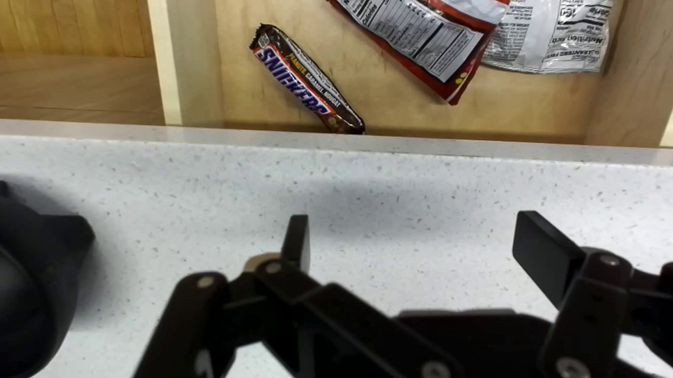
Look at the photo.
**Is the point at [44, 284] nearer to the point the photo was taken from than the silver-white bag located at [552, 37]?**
Yep

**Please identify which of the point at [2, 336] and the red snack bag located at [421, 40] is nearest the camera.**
I'd say the point at [2, 336].

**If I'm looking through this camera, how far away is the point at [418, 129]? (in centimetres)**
I'd estimate 35.7 cm.

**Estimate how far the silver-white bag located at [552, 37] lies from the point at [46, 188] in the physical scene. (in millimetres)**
It comes to 377 mm.

